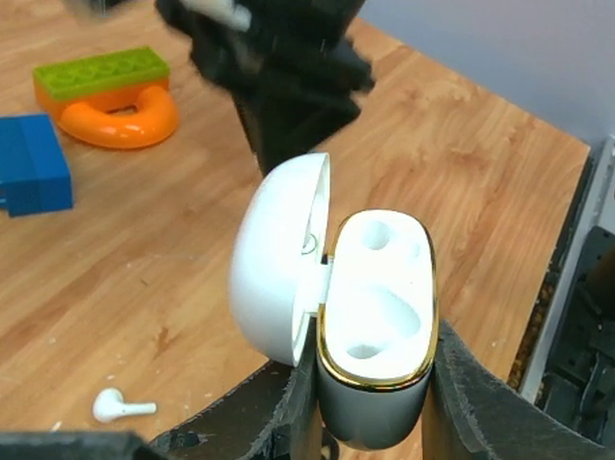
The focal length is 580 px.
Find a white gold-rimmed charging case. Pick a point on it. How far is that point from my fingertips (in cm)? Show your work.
Where the fingertips would meet: pixel (376, 328), depth ≈ 14.9 cm
White gold-rimmed charging case: pixel (365, 293), depth ≈ 11.3 cm
Forward = object depth - fingertip depth = 11.3 - 14.9 = -3.6 cm
Right of the fingertips ≈ -0.2 cm
Down from the fingertips ≈ -1.1 cm
Distance = √(forward² + right² + down²) = √((-3.6)² + (-0.2)² + (-1.1)²) = 3.8 cm
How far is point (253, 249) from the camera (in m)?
0.099
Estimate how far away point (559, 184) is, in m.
0.617
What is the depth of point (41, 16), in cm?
52.1
